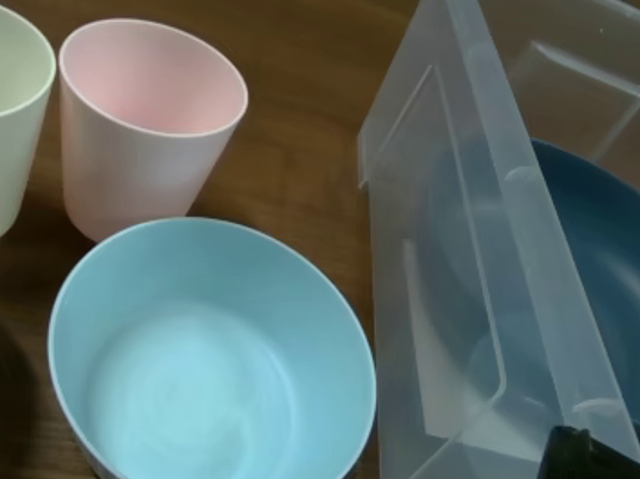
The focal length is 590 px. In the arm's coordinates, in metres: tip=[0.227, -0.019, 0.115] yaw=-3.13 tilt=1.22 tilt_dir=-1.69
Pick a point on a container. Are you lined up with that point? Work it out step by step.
Container: at (532, 58)
Going straight down, the gripper lands: below the image
Error right in the image ≈ 0.192 m
Error up in the image ≈ 0.298 m
Image right, in the arm's axes = (cos(yaw), sin(yaw)) = (cos(-3.13), sin(-3.13)) = (-1.000, -0.012)
Image up, in the arm's axes = (-sin(yaw), cos(yaw)) = (0.012, -1.000)
Move = error right · image right + error up · image up = 0.192 · (-1.000, -0.012) + 0.298 · (0.012, -1.000) = (-0.188, -0.300) m
Goal = tip + move = (0.227, -0.019) + (-0.188, -0.300) = (0.039, -0.319) m
Length of the move = √((-0.188)² + (-0.300)²) = 0.354 m
Lined up (within 0.02 m)? 0.354 ≥ 0.02, so no
